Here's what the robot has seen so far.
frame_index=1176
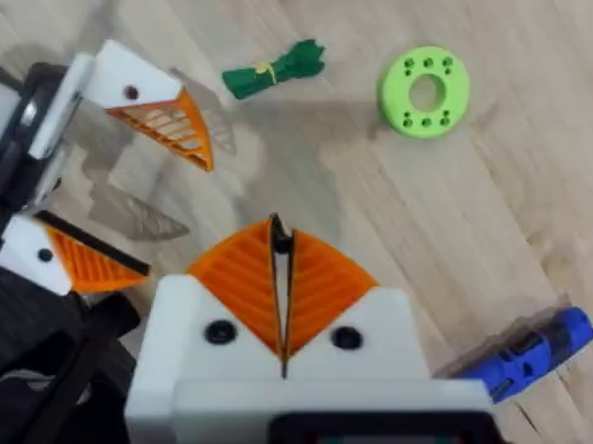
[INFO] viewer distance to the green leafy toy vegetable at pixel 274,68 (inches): 17
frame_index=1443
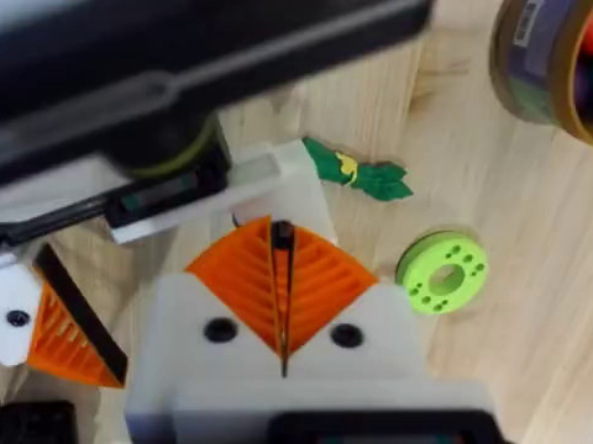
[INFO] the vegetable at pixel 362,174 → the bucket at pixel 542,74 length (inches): 6
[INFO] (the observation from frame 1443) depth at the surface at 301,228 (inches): 8
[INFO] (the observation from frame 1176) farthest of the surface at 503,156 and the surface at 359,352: surface at 503,156
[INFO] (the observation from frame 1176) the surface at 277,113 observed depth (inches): 18
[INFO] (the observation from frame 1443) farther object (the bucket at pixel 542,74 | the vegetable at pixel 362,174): vegetable
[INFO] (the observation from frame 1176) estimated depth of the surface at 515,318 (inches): 22
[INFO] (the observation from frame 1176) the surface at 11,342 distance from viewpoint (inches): 57
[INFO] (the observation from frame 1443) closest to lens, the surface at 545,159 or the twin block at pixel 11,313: twin block at pixel 11,313
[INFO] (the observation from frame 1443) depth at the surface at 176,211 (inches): 8
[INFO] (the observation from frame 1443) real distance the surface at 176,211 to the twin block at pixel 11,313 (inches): 4
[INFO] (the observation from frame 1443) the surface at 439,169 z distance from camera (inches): 16
